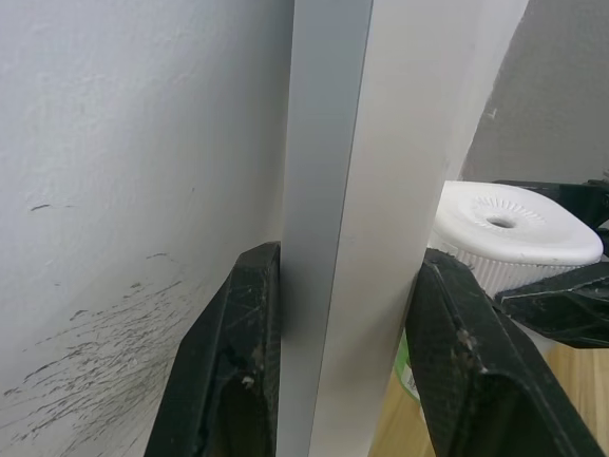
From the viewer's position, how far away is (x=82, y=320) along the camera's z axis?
0.091 meters

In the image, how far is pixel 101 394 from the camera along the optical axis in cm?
10.5

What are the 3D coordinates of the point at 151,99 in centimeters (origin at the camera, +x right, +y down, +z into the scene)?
(-3.0, -2.5, 8.1)

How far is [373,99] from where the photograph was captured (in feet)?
0.207

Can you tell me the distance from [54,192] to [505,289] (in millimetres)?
115

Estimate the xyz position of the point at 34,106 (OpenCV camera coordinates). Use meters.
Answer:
(-0.043, -0.019, 0.065)

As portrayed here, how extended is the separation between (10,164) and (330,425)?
0.280 ft

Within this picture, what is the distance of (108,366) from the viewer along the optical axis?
10.3cm

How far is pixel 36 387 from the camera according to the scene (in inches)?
3.49

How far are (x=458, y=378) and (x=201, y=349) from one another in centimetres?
4.0

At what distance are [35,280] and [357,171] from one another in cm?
6.3

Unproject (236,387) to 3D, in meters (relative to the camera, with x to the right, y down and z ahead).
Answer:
(-0.010, 0.023, 0.062)

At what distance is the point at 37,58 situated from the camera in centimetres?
6.3

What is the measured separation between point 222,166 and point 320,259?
0.042 m

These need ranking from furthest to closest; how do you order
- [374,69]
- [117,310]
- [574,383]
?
1. [574,383]
2. [117,310]
3. [374,69]

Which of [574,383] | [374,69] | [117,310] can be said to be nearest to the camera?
[374,69]

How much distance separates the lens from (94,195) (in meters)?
0.080

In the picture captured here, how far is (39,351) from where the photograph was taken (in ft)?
0.281

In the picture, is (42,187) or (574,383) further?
(574,383)

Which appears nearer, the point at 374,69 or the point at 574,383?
the point at 374,69

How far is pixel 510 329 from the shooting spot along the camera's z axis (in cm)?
6.6

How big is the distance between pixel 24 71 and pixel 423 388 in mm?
85
